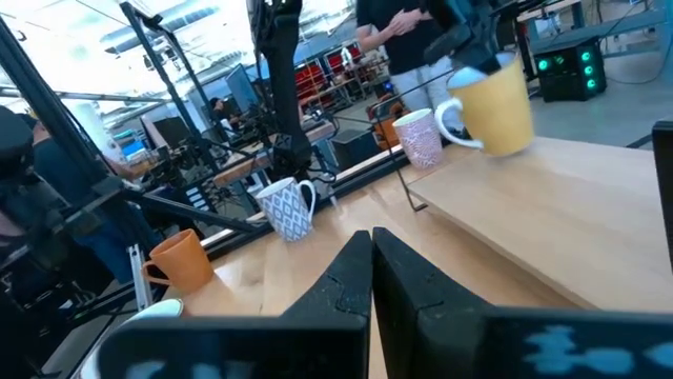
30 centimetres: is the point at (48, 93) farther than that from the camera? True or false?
true
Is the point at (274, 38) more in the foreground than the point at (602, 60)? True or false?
true
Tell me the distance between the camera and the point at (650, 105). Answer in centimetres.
The z-distance from the camera to the point at (650, 105) is 255.9 centimetres.
